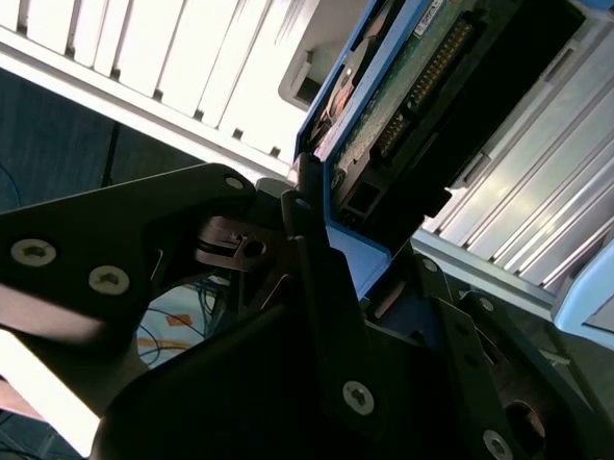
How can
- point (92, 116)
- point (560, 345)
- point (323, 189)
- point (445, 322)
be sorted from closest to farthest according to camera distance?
point (445, 322), point (323, 189), point (92, 116), point (560, 345)

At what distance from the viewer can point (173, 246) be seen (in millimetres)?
96

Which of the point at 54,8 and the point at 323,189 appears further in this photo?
the point at 54,8

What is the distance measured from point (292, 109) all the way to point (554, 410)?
1.097ft

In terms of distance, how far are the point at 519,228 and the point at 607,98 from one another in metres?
0.148

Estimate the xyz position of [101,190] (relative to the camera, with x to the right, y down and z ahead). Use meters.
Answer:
(-0.043, -0.008, 0.087)

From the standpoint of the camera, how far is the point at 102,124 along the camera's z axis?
1.231m

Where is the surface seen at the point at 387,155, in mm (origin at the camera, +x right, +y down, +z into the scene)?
(23, -22, 119)

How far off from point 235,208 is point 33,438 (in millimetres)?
2547

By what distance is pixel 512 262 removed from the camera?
471 mm

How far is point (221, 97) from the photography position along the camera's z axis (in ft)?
1.239

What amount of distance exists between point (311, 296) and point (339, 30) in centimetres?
31.2

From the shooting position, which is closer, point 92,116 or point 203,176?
point 203,176

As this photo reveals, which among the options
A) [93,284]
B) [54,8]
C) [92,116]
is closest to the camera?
[93,284]

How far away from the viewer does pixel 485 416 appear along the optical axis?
0.075 m

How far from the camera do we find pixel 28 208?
0.075 metres

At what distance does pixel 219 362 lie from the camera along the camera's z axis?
0.225 ft

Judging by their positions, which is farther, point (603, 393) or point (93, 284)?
point (603, 393)

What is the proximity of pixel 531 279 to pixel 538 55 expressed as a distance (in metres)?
0.450

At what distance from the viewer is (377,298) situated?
5.26 inches

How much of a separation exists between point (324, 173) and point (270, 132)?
0.866ft

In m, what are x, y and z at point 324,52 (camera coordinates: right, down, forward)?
(0.015, -0.151, 0.347)

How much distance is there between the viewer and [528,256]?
46.6cm
